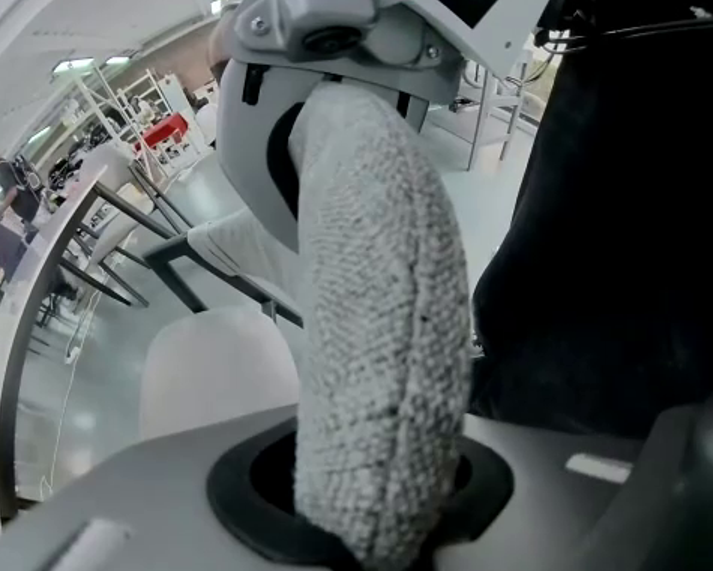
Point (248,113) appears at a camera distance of 0.063 m.
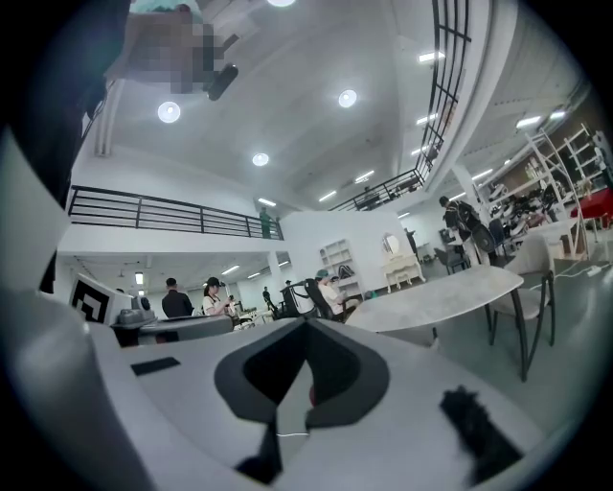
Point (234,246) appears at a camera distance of 3.506 m.
